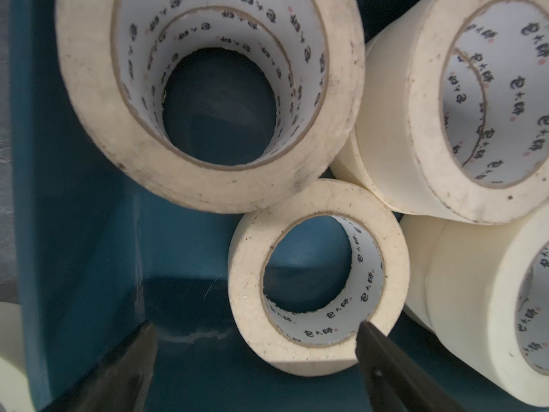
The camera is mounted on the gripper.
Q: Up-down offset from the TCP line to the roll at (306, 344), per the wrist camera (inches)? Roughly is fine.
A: Should be 2 inches down.
